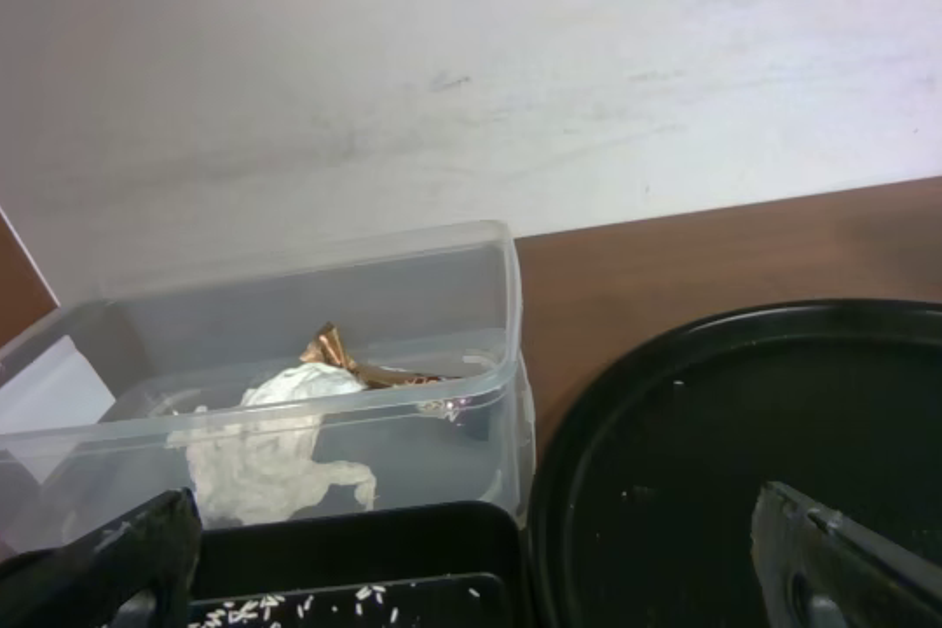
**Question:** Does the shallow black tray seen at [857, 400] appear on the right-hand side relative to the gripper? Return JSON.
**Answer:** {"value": true}

